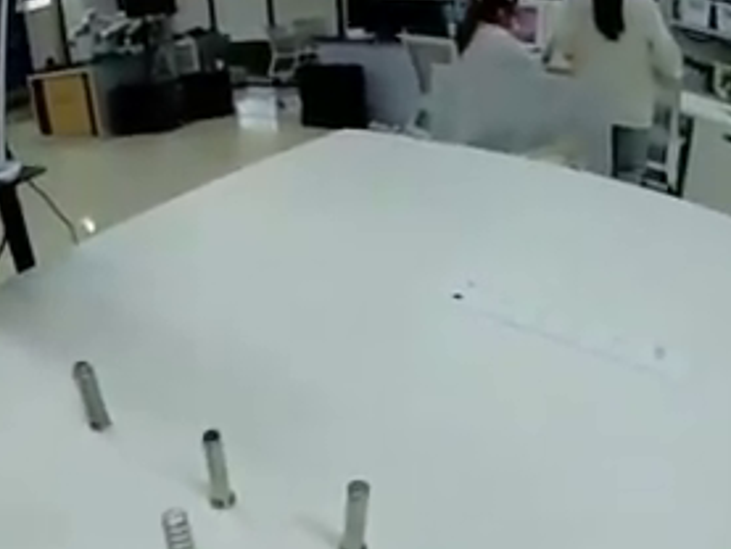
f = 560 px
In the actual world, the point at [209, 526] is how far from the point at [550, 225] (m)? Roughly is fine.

0.63 metres.

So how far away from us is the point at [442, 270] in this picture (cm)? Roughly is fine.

63 centimetres.

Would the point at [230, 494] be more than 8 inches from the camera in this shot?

Yep.

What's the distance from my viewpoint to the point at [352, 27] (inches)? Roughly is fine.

201 inches.

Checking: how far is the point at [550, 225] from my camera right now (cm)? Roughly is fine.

77 centimetres.

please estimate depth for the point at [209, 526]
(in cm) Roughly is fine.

30 centimetres.

